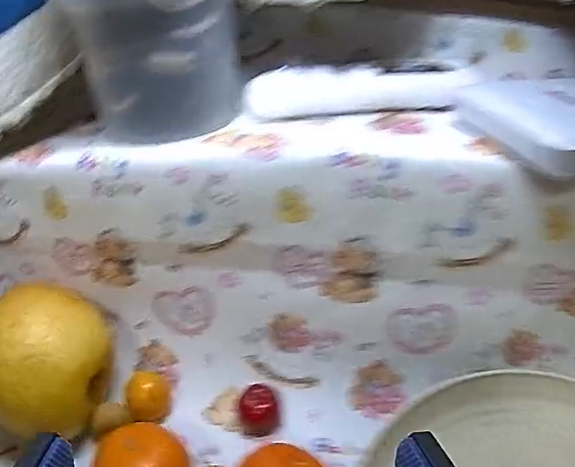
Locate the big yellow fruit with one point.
(43,358)

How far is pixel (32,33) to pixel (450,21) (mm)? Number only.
249

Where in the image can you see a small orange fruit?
(149,396)

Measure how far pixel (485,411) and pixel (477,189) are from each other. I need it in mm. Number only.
124

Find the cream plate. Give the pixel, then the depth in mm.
(501,406), 258 mm

